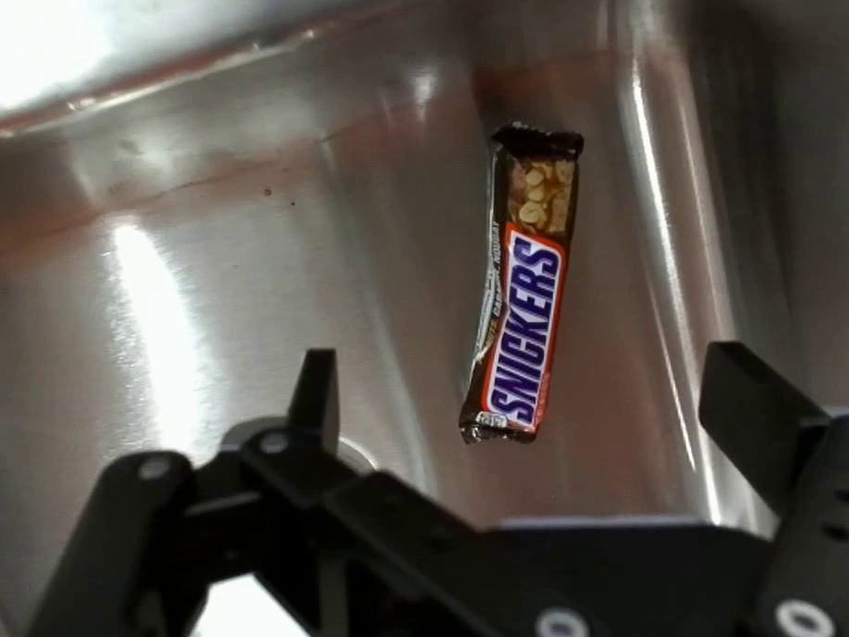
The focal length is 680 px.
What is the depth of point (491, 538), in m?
0.085
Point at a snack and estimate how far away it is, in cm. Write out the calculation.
Position in the image: (532, 182)
Opposite edges: (503, 437), (538, 131)
Size in the image = √((538 - 503)² + (437 - 131)²) = 308 px
Physical size ≈ 12.6 cm
Distance = focal length · physical size / size in the image = 680 · 12.6 / 308 = 27.8 cm
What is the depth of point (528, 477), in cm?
30.8
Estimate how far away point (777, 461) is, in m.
0.130
